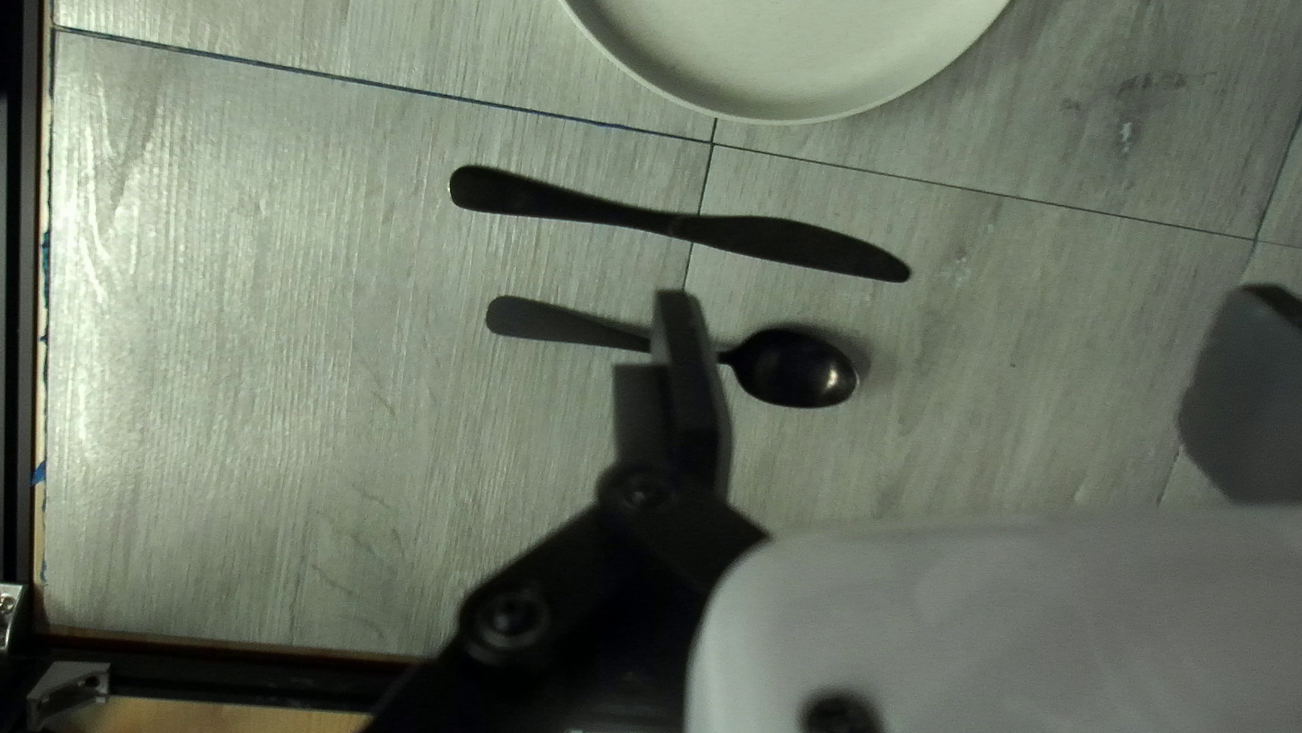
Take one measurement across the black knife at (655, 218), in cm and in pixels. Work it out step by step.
Physical size ≈ 23.4 cm
Edge pixels: (450, 183), (902, 261)
Apparent size = √((902 − 450)² + (261 − 183)²) = 459 px
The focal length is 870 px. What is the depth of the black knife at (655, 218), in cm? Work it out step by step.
Distance from the camera = focal length × physical size ÷ apparent size = 870 × 23.4 ÷ 459 = 44.4 cm
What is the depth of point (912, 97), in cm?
42.9
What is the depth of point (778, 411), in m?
0.466
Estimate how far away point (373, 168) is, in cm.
41.3
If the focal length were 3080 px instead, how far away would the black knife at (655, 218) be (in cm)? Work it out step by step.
Distance from the camera = focal length × physical size ÷ apparent size = 3080 × 23.4 ÷ 459 = 157.0 cm
